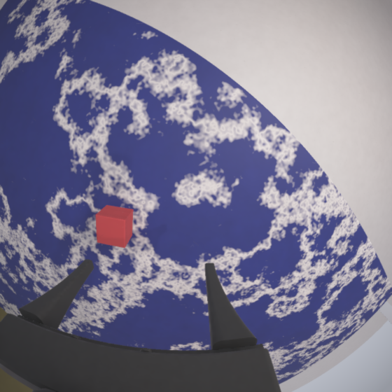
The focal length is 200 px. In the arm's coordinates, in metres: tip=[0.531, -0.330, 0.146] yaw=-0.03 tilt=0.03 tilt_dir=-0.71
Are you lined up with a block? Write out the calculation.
Block: at (114, 226)
Going straight down, the gripper lands at: (165, 205)
Error right in the picture ~ -0.063 m
Error up in the picture ~ -0.011 m
Picture right, in the arm's axes = (cos(yaw), sin(yaw)) = (cos(-0.03), sin(-0.03)) = (1.000, -0.030)
Picture up, in the arm's axes = (-sin(yaw), cos(yaw)) = (0.030, 1.000)
Move = error right * picture right + error up * picture up = -0.063 * (1.000, -0.030) + (-0.011) * (0.030, 1.000) = (-0.063, -0.009) m
Target = tip + move = (0.531, -0.330) + (-0.063, -0.009) = (0.468, -0.339) m
Length of the move = sqrt((-0.063)**2 + (-0.009)**2) = 0.064 m
Lined up (within 0.02 m)? 0.064 >= 0.02, so no
